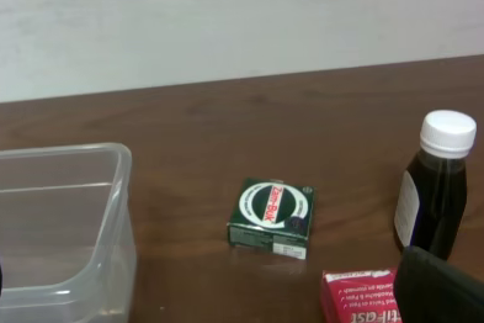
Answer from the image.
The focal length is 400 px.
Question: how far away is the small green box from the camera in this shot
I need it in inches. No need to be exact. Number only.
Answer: 13

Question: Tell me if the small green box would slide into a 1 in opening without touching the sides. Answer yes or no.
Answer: no

